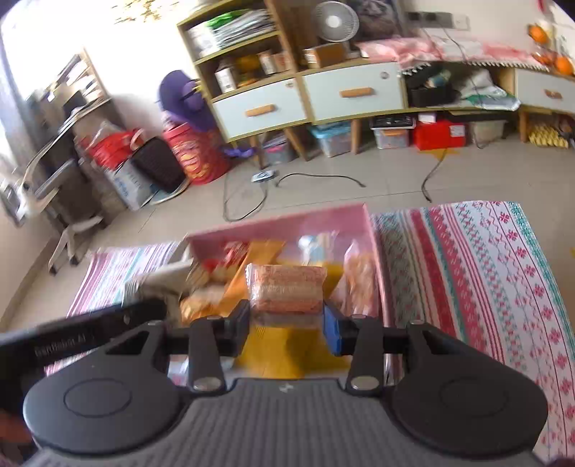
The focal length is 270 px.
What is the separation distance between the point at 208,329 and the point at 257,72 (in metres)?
1.217

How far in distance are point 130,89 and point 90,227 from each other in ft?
3.067

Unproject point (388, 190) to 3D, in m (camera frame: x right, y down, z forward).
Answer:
(0.363, -0.187, 0.881)

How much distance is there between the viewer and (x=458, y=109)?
2.645 feet

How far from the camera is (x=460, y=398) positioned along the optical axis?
43 mm

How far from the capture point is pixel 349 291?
8.93 inches

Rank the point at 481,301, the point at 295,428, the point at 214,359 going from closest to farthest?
the point at 295,428, the point at 214,359, the point at 481,301

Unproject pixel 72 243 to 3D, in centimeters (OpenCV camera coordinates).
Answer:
(-138.5, -0.4, 133.3)

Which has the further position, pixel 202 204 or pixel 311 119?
pixel 202 204

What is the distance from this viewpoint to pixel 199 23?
2.539 ft

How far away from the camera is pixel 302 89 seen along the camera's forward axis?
90.9cm

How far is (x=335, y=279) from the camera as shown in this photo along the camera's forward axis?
0.229 meters

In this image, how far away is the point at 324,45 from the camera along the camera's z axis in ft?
2.603

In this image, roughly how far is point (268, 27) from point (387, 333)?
1.053 metres

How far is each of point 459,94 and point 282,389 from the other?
1.179m

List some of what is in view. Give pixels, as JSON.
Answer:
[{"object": "office chair", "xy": [54, 201]}]

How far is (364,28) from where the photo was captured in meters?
0.853

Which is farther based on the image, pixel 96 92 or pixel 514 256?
pixel 96 92
